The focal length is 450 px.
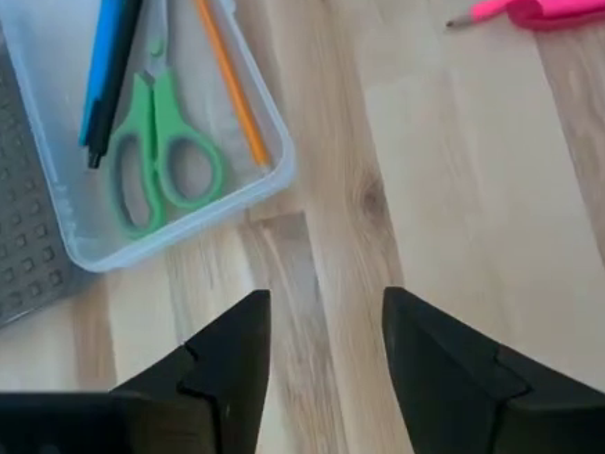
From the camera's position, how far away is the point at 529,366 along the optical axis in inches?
2.68

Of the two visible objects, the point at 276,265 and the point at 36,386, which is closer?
the point at 276,265

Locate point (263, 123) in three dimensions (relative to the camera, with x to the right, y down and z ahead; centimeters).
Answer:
(-2.2, -5.7, 24.9)

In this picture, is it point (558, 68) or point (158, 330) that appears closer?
point (558, 68)

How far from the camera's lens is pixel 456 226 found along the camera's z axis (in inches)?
8.78

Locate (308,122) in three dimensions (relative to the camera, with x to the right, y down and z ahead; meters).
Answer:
(0.003, -0.058, 0.251)

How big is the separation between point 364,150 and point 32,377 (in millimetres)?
249

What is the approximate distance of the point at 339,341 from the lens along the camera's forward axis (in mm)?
231

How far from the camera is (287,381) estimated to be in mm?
235

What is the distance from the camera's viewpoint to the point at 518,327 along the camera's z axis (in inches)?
8.28

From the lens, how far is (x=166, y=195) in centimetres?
25.3

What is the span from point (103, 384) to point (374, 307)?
0.554ft

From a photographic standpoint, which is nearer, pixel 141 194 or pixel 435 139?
pixel 435 139

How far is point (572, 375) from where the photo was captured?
0.20 metres

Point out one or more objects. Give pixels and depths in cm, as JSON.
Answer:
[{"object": "box", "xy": [259, 187], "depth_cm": 21.5}]

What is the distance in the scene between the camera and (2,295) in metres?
0.28

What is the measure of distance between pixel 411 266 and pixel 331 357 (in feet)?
0.20

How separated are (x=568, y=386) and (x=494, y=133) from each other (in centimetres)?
18.5
